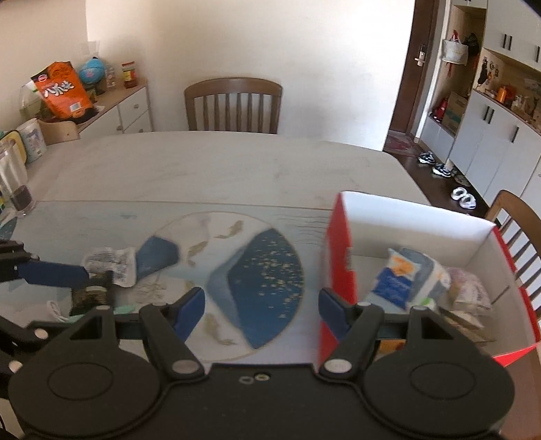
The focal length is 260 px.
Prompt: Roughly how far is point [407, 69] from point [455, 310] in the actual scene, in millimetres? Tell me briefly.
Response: The distance separating point [407, 69] and point [455, 310] is roughly 3034 mm.

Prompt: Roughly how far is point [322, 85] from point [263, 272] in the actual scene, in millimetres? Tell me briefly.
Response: The distance separating point [322, 85] and point [263, 272] is roughly 1099 mm.

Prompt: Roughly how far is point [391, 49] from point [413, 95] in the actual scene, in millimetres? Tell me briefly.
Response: The distance separating point [391, 49] and point [413, 95] is roughly 2015 mm.

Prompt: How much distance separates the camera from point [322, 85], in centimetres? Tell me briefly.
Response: Point [322, 85] has a depth from the camera of 112.0 cm.

